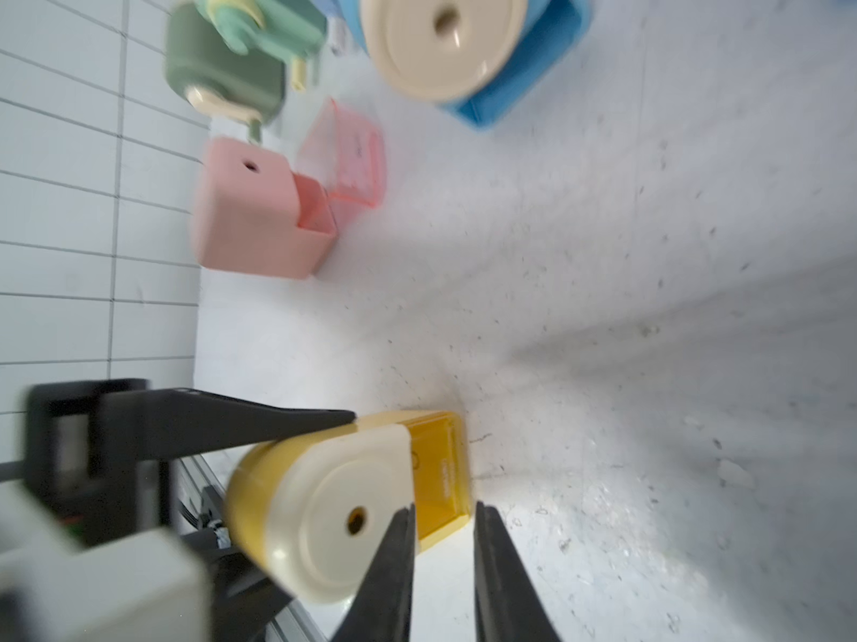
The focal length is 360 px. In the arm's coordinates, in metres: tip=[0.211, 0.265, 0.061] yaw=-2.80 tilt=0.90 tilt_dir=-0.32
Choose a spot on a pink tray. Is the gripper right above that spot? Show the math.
Pink tray: at (348, 154)
Going straight down, the gripper lands at: (559, 468)
Error right in the image: about -0.116 m
Error up in the image: about 0.144 m
Image right, in the arm's axes = (cos(yaw), sin(yaw)) = (cos(-2.80), sin(-2.80)) = (-0.942, -0.335)
Image up, in the arm's axes = (-sin(yaw), cos(yaw)) = (0.335, -0.942)
Move = error right * image right + error up * image up = -0.116 * (-0.942, -0.335) + 0.144 * (0.335, -0.942) = (0.158, -0.097) m
Goal = tip + move = (0.211, 0.265) + (0.158, -0.097) = (0.369, 0.168) m
Length of the move = sqrt(0.158^2 + (-0.097)^2) = 0.185 m
Lined up (within 0.02 m)? 0.185 >= 0.02, so no
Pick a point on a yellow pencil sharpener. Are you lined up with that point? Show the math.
Yellow pencil sharpener: at (323, 501)
Going straight down, the gripper lands at: (559, 468)
Error right in the image: about -0.041 m
Error up in the image: about -0.002 m
Image right, in the arm's axes = (cos(yaw), sin(yaw)) = (cos(-2.80), sin(-2.80)) = (-0.942, -0.335)
Image up, in the arm's axes = (-sin(yaw), cos(yaw)) = (0.335, -0.942)
Move = error right * image right + error up * image up = -0.041 * (-0.942, -0.335) + (-0.002) * (0.335, -0.942) = (0.038, 0.016) m
Goal = tip + move = (0.211, 0.265) + (0.038, 0.016) = (0.249, 0.281) m
Length of the move = sqrt(0.038^2 + 0.016^2) = 0.041 m
Lined up (within 0.02 m)? 0.041 >= 0.02, so no
